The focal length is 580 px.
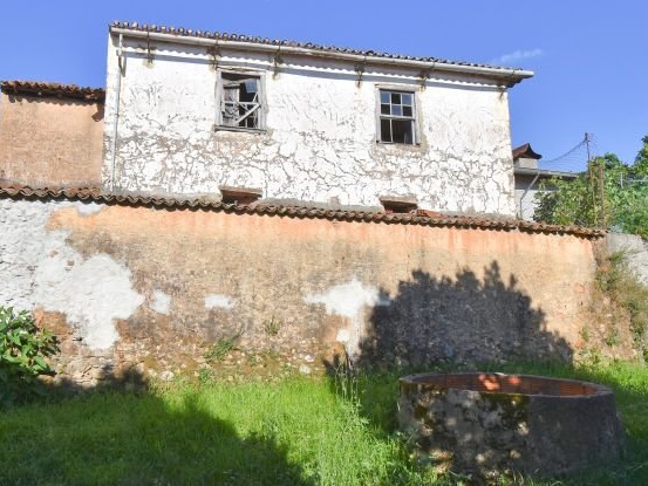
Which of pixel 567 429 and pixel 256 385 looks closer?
pixel 567 429

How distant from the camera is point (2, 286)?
7.44 m

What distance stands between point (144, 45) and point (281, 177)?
4.21m

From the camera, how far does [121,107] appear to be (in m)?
12.0

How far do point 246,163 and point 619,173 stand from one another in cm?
828

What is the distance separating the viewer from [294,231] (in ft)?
30.0

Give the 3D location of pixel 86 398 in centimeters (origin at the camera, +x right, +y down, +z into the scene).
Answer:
(-315, 207, 731)

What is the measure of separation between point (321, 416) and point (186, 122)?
8025 mm

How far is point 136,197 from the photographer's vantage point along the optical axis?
26.7 ft

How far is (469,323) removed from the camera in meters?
9.91

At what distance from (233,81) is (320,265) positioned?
601 cm

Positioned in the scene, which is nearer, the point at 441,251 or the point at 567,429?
the point at 567,429

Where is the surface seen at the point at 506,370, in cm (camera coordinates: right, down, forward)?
(282, 200, 960)

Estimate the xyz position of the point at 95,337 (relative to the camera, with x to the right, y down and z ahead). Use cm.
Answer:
(-320, 133, 775)

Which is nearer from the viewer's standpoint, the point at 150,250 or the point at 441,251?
the point at 150,250

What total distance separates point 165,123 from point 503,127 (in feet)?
26.9

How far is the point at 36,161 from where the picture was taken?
39.8 feet

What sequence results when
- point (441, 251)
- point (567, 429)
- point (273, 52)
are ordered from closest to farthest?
point (567, 429) < point (441, 251) < point (273, 52)

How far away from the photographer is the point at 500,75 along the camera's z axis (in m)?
14.9

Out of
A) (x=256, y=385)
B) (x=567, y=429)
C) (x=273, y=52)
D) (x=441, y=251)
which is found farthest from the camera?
(x=273, y=52)

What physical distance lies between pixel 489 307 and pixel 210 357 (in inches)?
187

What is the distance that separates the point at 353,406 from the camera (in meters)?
6.84

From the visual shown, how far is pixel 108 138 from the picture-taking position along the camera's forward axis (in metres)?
11.8
